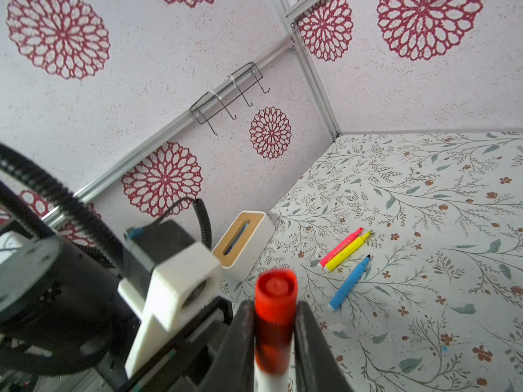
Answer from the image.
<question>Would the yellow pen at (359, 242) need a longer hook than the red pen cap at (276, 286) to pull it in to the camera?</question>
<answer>yes</answer>
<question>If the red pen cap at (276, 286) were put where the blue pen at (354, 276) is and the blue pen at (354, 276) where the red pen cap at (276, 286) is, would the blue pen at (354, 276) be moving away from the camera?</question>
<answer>no</answer>
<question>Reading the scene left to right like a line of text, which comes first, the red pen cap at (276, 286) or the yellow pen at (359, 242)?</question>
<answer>the red pen cap</answer>
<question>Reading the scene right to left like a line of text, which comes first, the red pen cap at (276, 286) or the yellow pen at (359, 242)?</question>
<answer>the yellow pen</answer>
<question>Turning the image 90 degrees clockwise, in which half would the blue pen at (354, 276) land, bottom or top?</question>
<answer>bottom</answer>
